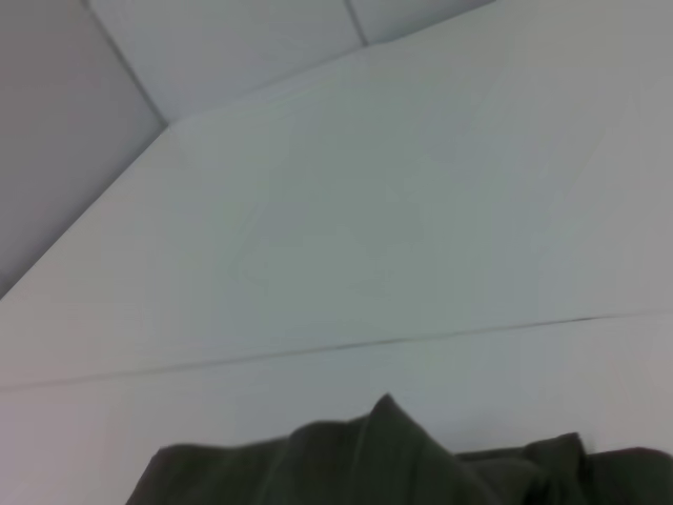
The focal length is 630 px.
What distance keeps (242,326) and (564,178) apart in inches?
9.90

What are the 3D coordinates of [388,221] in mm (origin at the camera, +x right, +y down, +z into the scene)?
(36, -26, 497)

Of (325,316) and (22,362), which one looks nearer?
(325,316)

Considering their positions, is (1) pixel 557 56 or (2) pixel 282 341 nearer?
(2) pixel 282 341

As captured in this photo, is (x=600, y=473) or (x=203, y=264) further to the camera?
(x=203, y=264)

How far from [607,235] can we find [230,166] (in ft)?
1.701

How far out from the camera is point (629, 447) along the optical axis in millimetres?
261

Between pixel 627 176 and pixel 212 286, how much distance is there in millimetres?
335

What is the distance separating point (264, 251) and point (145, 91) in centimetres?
62.5

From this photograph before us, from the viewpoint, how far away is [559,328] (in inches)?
12.94

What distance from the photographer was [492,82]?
2.009 feet

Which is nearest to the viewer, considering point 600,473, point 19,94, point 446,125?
point 600,473

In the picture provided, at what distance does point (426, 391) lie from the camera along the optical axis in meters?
0.336

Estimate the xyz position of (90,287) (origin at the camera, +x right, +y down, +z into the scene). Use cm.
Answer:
(-27.1, 3.6, 69.1)

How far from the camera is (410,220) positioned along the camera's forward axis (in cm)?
48.3

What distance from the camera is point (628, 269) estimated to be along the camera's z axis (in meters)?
0.339

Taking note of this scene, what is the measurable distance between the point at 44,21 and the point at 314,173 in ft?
1.793

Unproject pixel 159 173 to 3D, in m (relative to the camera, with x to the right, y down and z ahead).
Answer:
(-0.261, -0.116, 0.908)

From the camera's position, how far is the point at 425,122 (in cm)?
61.4

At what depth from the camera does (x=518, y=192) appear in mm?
445

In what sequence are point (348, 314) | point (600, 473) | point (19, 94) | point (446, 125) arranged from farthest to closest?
point (19, 94) > point (446, 125) > point (348, 314) > point (600, 473)

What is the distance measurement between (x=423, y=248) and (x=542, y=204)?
3.29 inches

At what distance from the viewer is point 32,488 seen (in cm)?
44.0
